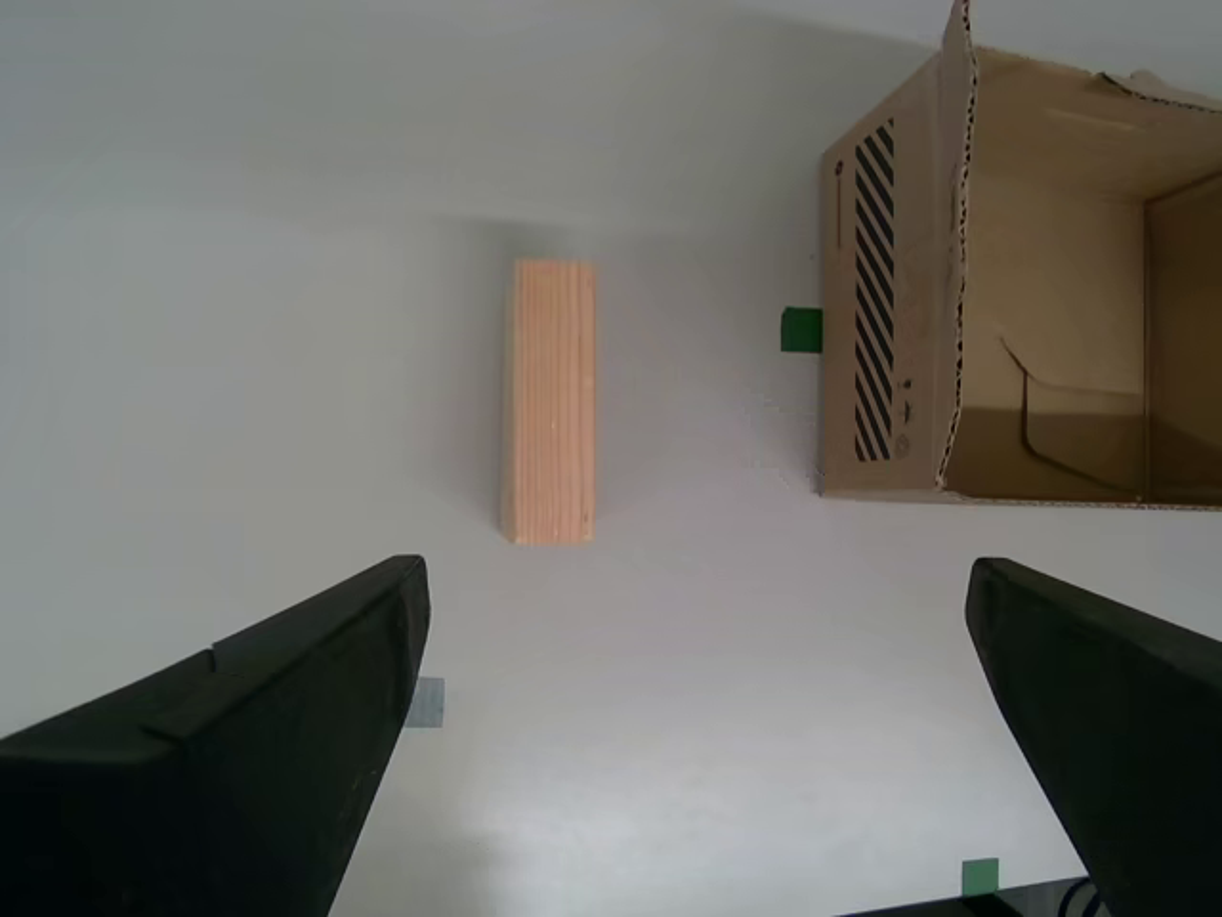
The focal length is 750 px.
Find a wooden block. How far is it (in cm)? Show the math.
Pixel: (548, 342)
Opposite edges: (548, 260), (548, 543)
Size in pixels = 543 - 260 = 283 px
Actual size: about 11.9 cm
Depth = focal length * actual size / size in pixels = 750 * 11.9 / 283 = 31.5 cm
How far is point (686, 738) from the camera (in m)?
0.390
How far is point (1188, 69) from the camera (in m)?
0.463
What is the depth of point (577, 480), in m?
0.318
